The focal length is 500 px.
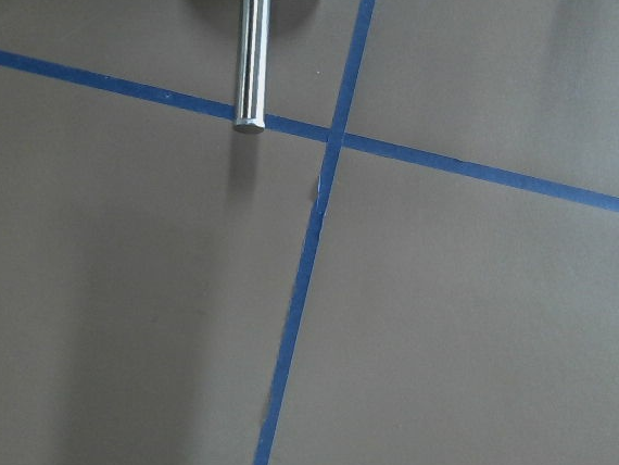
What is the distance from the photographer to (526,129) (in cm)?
35.8

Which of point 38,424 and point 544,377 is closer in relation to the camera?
point 38,424

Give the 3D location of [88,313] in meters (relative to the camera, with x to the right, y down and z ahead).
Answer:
(-0.149, 0.055, 0.336)

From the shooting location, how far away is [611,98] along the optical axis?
0.363 metres

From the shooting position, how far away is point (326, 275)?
348 millimetres

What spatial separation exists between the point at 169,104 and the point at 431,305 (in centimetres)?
22.8

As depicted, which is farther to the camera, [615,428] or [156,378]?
[615,428]

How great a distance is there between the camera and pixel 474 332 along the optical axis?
0.356 m

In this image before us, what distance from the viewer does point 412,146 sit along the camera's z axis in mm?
352

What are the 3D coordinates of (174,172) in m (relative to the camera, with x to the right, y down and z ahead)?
(-0.092, -0.041, 0.340)

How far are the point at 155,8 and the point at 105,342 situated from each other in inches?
9.04

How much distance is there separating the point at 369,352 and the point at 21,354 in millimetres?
236

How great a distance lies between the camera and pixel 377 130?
0.350 meters

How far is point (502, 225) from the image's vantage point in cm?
35.7

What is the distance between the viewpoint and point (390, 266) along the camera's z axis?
352mm

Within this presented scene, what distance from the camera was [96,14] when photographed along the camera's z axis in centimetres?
33.5

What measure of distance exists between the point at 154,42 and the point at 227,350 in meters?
0.216

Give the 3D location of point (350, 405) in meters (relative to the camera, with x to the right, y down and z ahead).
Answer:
(0.028, 0.120, 0.350)

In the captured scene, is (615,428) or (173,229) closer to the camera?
(173,229)

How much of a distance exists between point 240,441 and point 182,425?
41mm

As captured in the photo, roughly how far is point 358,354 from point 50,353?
0.209 metres
